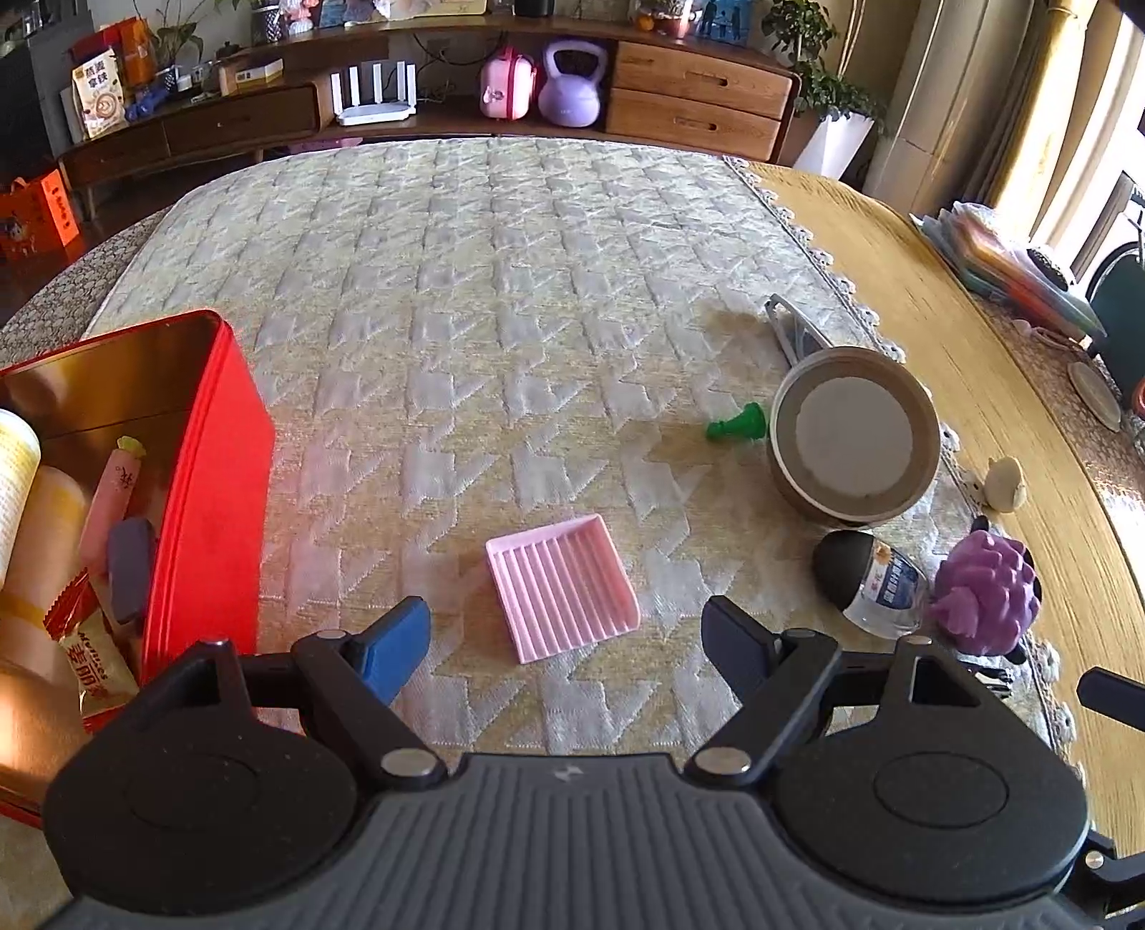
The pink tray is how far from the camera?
roughly 18.0 centimetres
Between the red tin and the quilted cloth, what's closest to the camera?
the red tin
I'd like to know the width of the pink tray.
roughly 4.3 centimetres
